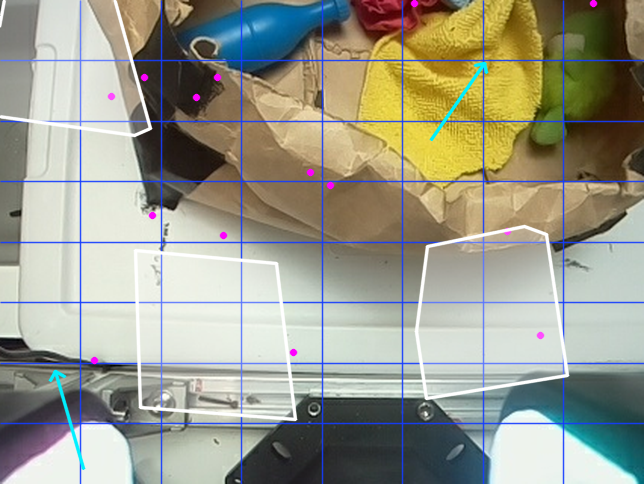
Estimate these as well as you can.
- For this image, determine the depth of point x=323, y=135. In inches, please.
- The image puts point x=323, y=135 at a depth of 6.9 inches.
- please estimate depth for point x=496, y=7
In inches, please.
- From the lens, point x=496, y=7 is about 9.9 inches away.
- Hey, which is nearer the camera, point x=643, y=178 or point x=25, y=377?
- Depth-wise, of point x=643, y=178 and point x=25, y=377, the nearer is point x=643, y=178.
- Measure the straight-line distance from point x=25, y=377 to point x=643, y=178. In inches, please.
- The distance from point x=25, y=377 to point x=643, y=178 is 12.7 inches.
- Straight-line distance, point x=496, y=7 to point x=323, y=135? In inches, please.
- The direct distance between point x=496, y=7 and point x=323, y=135 works out to 5.7 inches.
